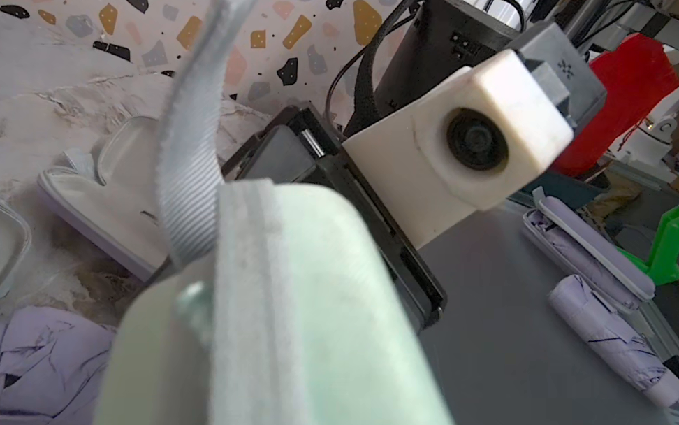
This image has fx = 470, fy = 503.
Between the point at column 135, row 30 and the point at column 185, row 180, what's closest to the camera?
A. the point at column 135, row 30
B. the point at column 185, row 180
B
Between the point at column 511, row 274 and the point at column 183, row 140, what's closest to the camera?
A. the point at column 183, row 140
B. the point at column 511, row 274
A
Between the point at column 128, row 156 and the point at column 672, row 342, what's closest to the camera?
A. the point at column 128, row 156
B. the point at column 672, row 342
A
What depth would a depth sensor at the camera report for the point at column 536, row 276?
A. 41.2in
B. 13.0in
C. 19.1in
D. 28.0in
D
